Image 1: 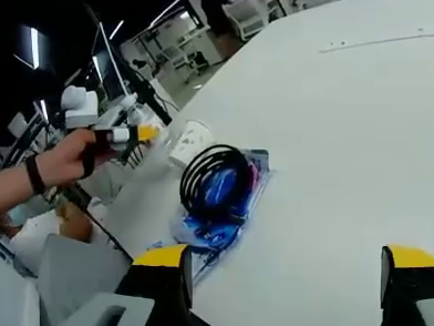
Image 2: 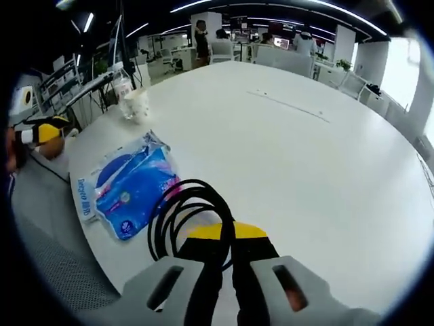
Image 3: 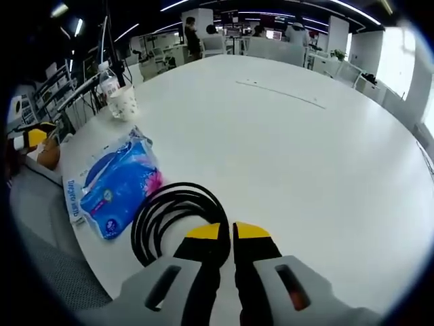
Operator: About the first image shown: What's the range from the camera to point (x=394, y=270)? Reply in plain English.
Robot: That's 0.067 m.
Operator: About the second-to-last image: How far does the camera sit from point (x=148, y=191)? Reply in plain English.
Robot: About 0.175 m.
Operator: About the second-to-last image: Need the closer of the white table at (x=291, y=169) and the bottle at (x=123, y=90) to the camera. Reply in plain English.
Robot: It's the white table.
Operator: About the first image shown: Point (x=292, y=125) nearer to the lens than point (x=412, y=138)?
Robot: No.
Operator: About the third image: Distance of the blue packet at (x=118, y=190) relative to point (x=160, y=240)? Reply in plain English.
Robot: roughly 0.087 m
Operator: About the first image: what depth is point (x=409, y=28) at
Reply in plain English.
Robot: Roughly 0.323 m.
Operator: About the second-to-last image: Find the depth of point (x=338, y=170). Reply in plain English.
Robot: 0.215 m.
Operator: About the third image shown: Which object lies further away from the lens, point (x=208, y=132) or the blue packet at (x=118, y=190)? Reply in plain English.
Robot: Point (x=208, y=132), by depth.
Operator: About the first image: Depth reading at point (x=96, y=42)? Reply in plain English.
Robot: About 0.628 m.
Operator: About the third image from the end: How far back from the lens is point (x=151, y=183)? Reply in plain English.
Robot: Depth: 0.519 m.
